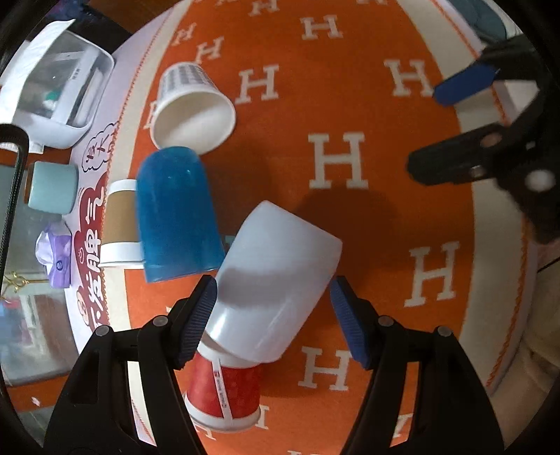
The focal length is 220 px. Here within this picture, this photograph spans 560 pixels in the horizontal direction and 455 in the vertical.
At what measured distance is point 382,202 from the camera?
5.80 inches

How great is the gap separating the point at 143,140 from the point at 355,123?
10.18 inches

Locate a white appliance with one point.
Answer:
(56,84)

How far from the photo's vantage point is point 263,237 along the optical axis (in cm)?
11.8

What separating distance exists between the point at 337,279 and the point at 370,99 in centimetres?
15.2

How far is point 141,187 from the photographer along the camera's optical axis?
14.7 cm

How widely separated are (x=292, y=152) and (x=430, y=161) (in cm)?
11.7

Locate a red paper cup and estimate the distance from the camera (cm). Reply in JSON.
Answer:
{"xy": [224, 392], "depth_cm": 11.6}

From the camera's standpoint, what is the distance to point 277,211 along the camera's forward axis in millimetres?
121

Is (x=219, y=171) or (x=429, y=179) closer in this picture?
(x=429, y=179)

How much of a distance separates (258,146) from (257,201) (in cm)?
4.9

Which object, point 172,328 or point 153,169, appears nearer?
point 172,328

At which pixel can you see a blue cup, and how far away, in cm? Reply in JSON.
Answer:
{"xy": [175, 214], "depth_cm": 14.6}

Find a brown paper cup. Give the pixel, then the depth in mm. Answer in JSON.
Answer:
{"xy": [119, 224], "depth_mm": 160}

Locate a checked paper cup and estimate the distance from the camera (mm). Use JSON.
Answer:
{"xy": [193, 105], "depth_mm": 147}

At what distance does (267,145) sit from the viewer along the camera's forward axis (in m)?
0.179

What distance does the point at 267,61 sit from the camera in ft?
0.612

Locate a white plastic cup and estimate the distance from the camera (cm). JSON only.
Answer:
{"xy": [277, 284], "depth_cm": 11.4}

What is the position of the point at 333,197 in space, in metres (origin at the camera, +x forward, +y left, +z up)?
(0.160, -0.045, 0.017)

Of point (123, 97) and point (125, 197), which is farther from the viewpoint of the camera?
point (123, 97)

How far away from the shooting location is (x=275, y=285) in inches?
4.47

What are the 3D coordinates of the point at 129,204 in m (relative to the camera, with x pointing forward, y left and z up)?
(0.167, 0.135, 0.014)

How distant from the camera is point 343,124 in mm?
159
